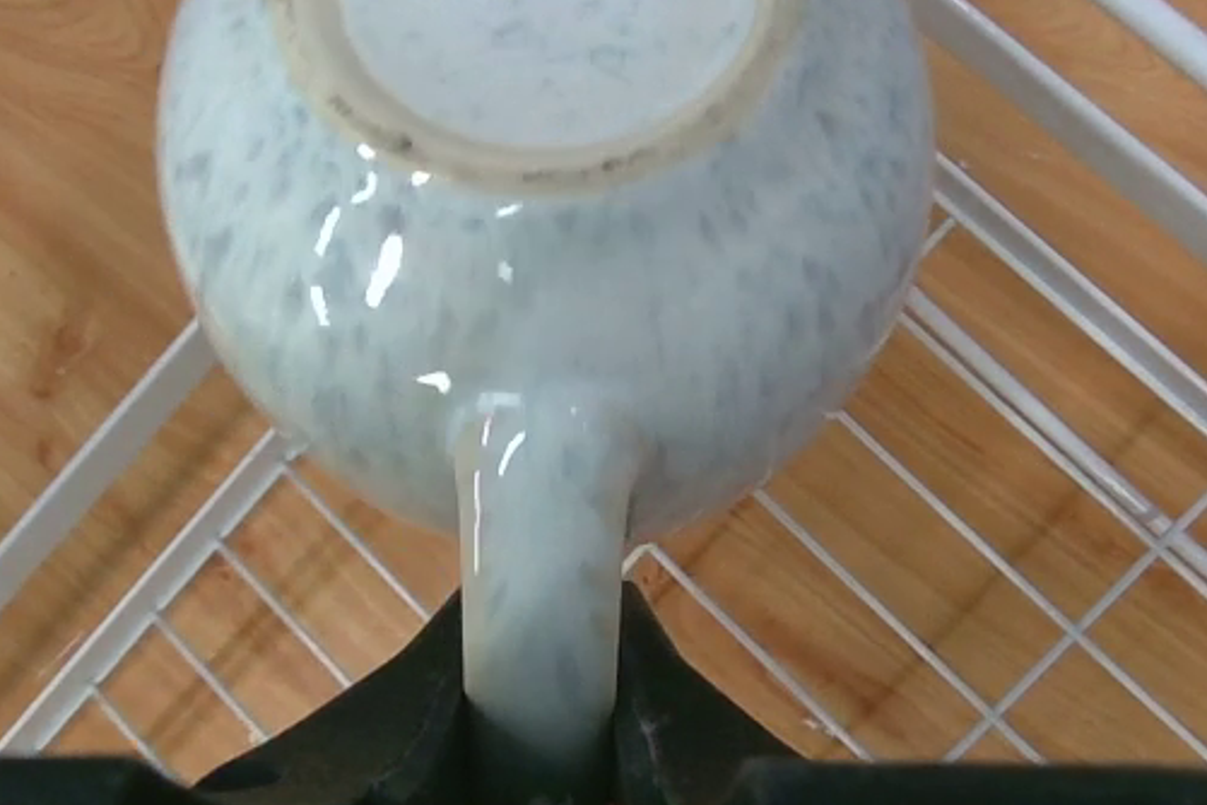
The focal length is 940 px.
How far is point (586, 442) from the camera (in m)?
0.090
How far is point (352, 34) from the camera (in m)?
0.091
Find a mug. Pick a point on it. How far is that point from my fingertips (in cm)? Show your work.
Where the fingertips would meet: pixel (551, 606), depth ≈ 14.9 cm
Mug: pixel (552, 203), depth ≈ 8.6 cm
Ahead = object depth − fingertip depth = 8.6 − 14.9 = -6.3 cm
Right of the fingertips ≈ 0.3 cm
Down from the fingertips ≈ -4.5 cm
Straight-line distance = √(ahead² + right² + down²) = √((-6.3)² + 0.3² + (-4.5)²) = 7.7 cm
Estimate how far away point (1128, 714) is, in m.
0.250
